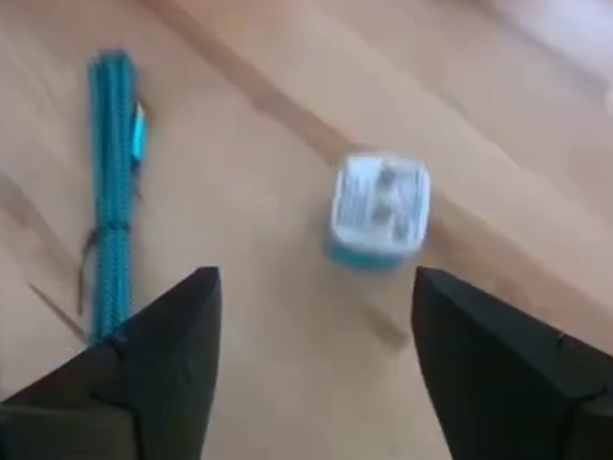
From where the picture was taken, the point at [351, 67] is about 0.245 meters away.
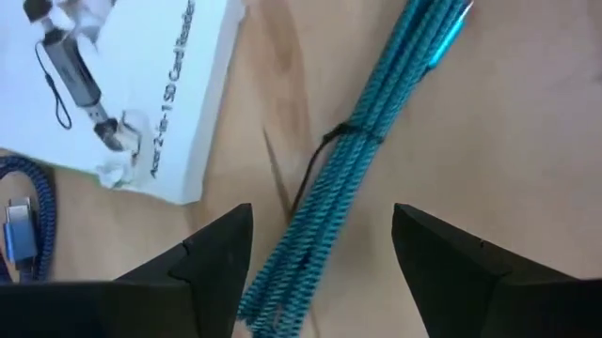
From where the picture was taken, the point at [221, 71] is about 0.118 meters away.
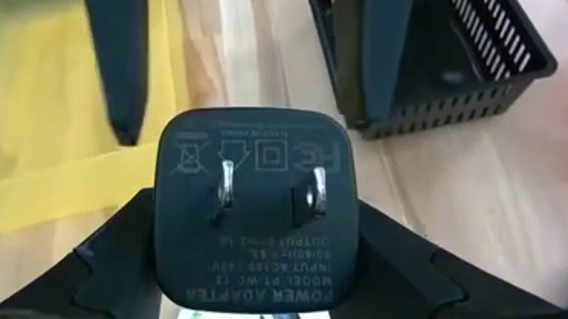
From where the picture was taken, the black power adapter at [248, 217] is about 0.078 meters away.
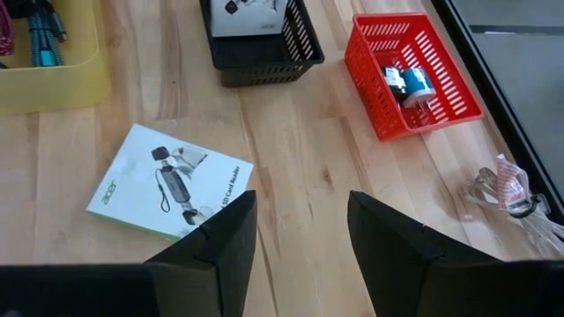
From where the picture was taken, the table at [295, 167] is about 0.298 meters away.
